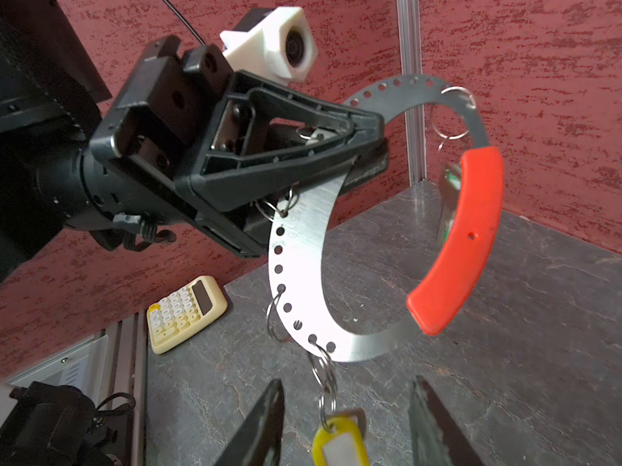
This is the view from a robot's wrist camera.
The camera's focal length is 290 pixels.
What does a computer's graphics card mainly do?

It processes and produces the images shown on the screen.

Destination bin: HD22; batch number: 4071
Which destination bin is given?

Bin HD22

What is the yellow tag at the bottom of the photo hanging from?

The yellow tag is hanging from small wire rings attached to the big metal ring.

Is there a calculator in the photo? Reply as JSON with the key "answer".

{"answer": "yes"}

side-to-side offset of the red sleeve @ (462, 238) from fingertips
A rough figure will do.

5 centimetres right

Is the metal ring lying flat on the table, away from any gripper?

No, it's held up

